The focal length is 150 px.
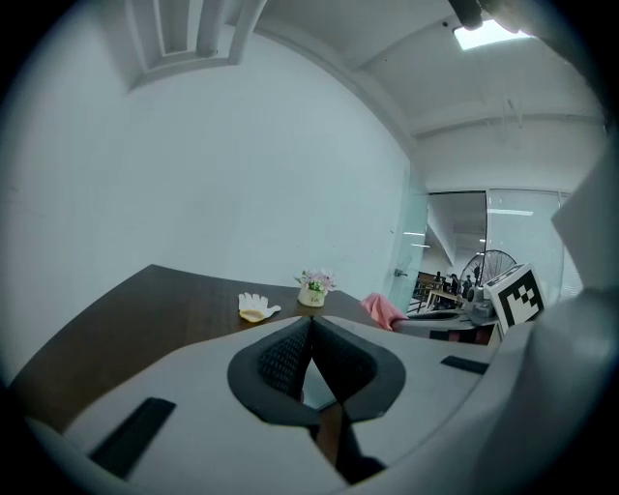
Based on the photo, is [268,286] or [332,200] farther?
[332,200]

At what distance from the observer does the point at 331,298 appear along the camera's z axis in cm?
88.3

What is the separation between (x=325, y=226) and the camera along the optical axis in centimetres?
101.8

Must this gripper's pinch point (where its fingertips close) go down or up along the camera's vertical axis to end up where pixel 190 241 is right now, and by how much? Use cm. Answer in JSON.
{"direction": "up", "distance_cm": 8.3}

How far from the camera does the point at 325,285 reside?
0.65 metres

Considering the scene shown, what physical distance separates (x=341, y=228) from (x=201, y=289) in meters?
0.96

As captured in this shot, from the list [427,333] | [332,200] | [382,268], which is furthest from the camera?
[382,268]

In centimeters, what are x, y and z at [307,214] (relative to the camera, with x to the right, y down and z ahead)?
(-4.0, -21.5, 92.9)

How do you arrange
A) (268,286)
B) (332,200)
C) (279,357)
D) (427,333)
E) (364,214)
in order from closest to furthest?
(279,357)
(427,333)
(268,286)
(332,200)
(364,214)

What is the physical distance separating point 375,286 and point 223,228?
144.4cm

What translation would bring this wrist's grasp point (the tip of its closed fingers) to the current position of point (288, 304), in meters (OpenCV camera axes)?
(-0.119, 0.206, 0.524)

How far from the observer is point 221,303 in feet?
1.49

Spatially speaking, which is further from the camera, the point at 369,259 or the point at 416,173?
the point at 416,173

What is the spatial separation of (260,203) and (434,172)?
119.40 inches

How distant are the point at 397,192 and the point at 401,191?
0.411ft

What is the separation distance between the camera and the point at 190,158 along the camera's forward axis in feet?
1.74

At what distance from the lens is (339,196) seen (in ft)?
3.50

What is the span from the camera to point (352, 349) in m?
0.07

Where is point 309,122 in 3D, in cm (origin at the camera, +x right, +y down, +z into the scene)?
(-2.3, -89.4, 85.7)

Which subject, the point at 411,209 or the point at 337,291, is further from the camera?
the point at 411,209

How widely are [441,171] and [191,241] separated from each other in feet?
11.35

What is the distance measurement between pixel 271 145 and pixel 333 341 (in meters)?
0.97

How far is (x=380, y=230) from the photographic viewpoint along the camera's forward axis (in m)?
1.41

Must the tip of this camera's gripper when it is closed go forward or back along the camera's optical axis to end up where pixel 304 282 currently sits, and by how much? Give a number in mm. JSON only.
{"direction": "forward", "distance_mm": 564}

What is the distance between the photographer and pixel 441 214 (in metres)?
2.63

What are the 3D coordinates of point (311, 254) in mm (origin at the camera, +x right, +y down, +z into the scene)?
(-9, 51, 976)

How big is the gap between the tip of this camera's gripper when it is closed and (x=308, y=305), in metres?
0.61
